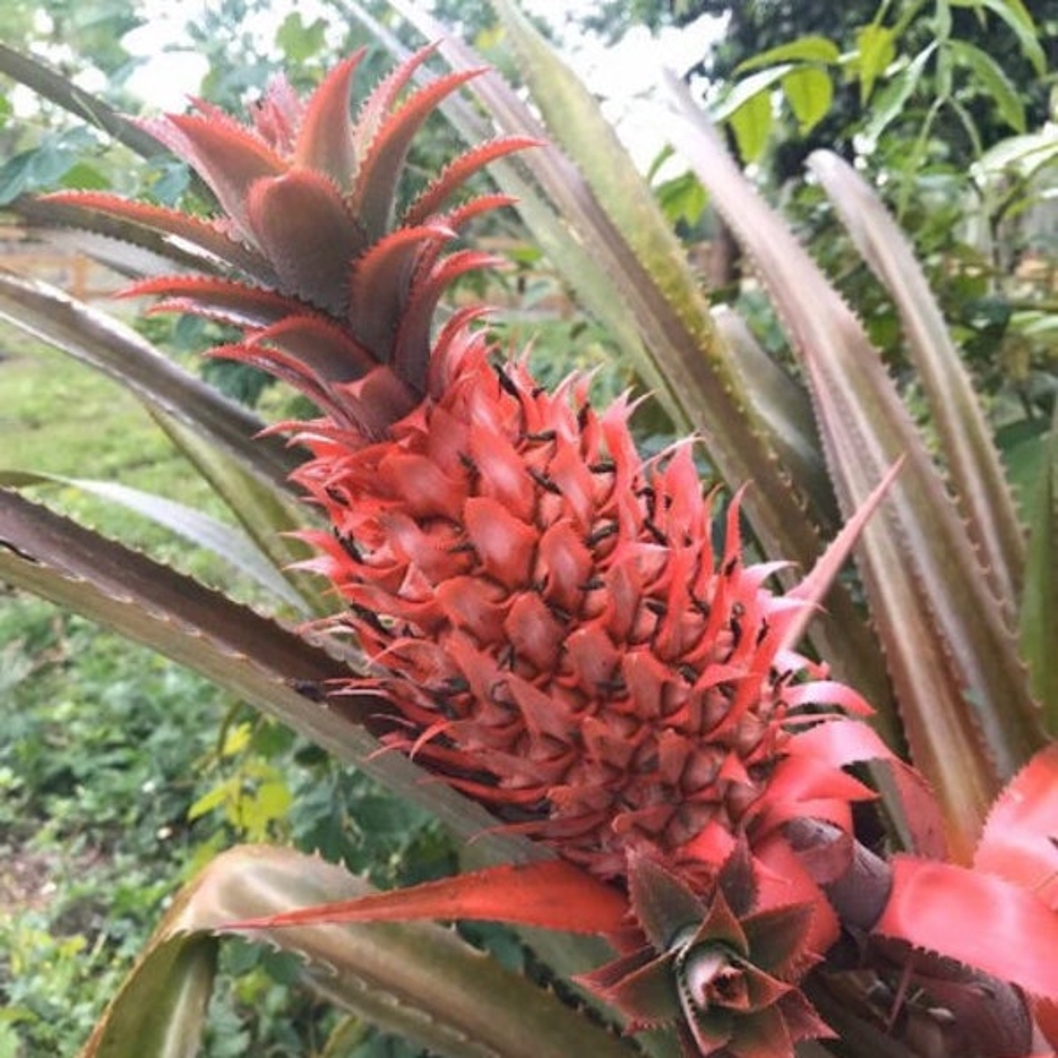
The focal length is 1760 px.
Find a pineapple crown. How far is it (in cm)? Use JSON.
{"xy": [321, 237], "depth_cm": 41.6}
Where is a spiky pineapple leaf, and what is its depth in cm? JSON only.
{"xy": [914, 529], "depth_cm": 62.2}
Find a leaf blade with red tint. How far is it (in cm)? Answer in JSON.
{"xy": [480, 900], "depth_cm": 43.3}
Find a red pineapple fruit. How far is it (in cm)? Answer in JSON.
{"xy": [492, 508], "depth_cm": 42.7}
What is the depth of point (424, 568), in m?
0.43
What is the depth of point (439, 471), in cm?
43.4
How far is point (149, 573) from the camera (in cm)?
52.0
